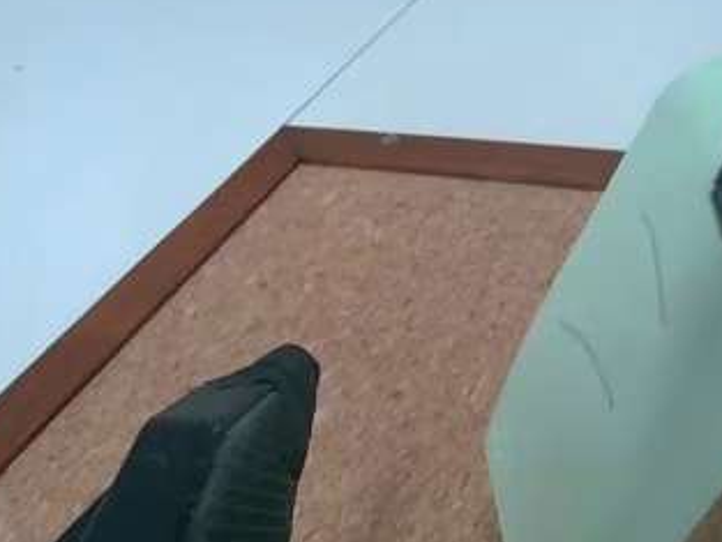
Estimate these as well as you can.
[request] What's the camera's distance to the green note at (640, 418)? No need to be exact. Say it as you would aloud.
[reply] four inches
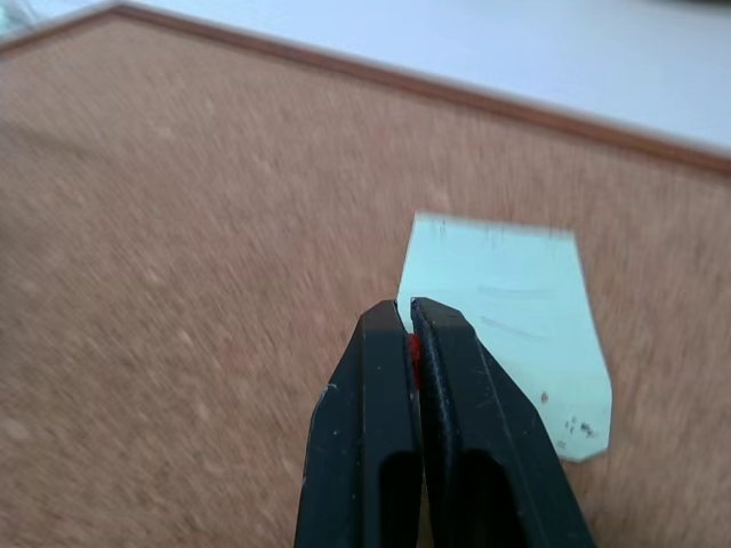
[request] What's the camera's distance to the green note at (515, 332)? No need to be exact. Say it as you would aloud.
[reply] five inches
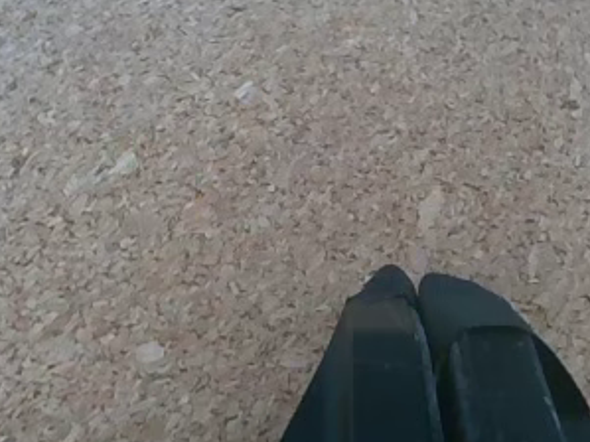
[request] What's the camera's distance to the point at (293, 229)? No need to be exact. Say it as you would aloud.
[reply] five inches
